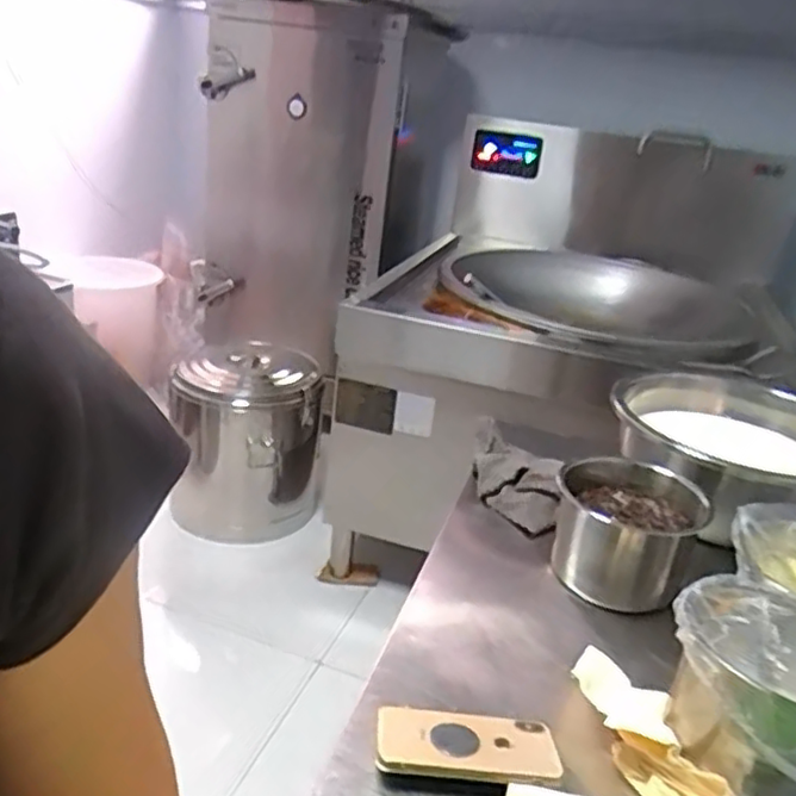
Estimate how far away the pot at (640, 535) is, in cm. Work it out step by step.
Edges: (556, 515), (712, 515)
True size parallel to the image plane: about 17.3 cm
Apparent size = 712 - 556 = 156 px
Focal length: about 750 px
Depth = focal length * true size / apparent size = 750 * 17.3 / 156 = 83.2 cm
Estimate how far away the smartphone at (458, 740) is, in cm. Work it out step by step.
Edges: (376, 738), (559, 755)
True size parallel to the image plane: about 14.5 cm
Apparent size = sqrt((559 - 376)^2 + (755 - 738)^2) = 184 px
Depth = focal length * true size / apparent size = 750 * 14.5 / 184 = 59.1 cm
